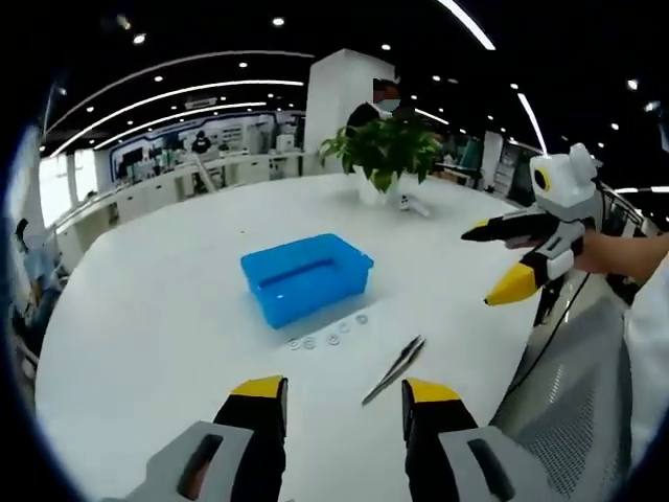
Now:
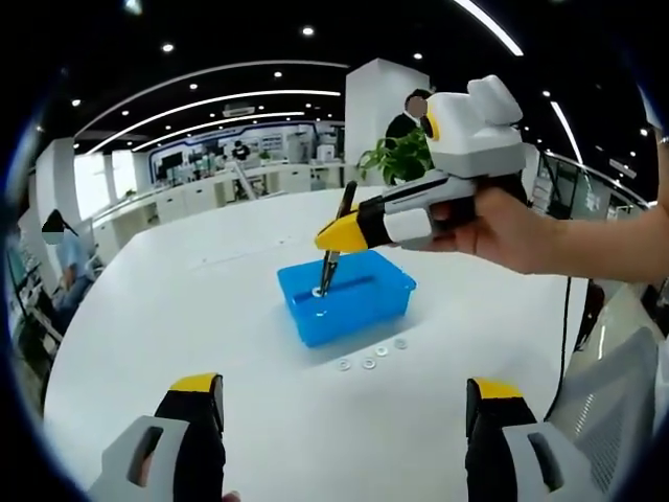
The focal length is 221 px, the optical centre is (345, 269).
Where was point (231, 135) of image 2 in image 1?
[191, 128]
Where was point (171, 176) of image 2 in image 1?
[131, 173]
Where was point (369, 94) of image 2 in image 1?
[331, 83]
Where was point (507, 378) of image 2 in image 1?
[470, 348]
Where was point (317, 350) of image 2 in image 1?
[282, 331]
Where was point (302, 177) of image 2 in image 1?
[261, 167]
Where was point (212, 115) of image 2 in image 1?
[174, 108]
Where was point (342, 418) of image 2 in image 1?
[313, 393]
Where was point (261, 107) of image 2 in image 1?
[223, 98]
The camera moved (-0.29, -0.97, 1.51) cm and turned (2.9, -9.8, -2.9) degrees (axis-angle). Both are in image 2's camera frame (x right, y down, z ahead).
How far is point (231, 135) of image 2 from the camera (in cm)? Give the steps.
In image 1: (191, 128)
Lens distortion: too large to triangulate
Estimated depth ≈ 388.8 cm
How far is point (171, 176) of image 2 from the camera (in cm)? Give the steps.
In image 1: (131, 173)
Lens distortion: too large to triangulate
Estimated depth ≈ 351.7 cm
